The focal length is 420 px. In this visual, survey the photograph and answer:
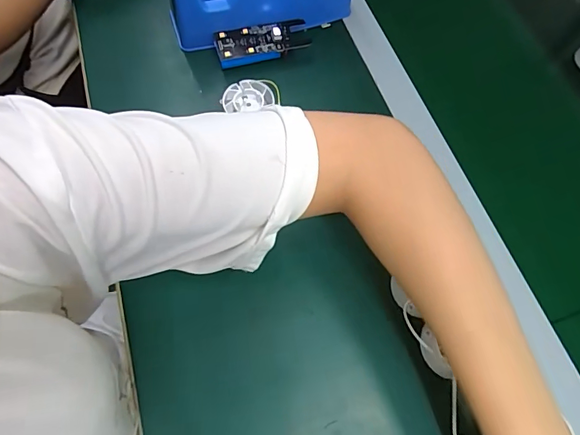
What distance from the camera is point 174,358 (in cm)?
33.0

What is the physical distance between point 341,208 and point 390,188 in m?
0.033

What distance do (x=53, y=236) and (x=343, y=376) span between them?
9.61 inches

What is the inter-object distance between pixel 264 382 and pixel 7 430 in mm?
189

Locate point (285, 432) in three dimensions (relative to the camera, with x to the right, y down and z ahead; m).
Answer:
(-0.003, 0.158, 0.332)

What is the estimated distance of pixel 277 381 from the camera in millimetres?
339

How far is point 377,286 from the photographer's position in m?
0.368

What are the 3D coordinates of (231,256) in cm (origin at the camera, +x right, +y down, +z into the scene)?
(-3.8, 2.4, 27.8)

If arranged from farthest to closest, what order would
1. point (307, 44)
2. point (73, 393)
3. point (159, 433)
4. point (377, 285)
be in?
point (307, 44) > point (377, 285) > point (159, 433) > point (73, 393)

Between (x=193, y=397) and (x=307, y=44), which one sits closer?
(x=193, y=397)

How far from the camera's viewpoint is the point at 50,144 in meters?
0.181

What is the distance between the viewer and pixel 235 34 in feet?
1.436

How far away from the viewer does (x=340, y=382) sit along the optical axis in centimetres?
34.3

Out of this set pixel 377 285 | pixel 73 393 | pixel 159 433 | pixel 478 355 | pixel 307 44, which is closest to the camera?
pixel 73 393

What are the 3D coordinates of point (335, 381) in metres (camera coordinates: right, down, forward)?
(0.036, 0.126, 0.343)

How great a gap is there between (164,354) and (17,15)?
17.13 inches

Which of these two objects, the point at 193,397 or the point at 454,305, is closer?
the point at 454,305

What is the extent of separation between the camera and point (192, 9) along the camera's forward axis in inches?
16.26

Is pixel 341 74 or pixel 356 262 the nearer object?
pixel 356 262

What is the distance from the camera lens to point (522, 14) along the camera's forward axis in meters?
0.964

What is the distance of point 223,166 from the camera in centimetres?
22.2

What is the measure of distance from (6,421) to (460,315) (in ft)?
0.728

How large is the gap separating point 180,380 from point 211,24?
341 millimetres
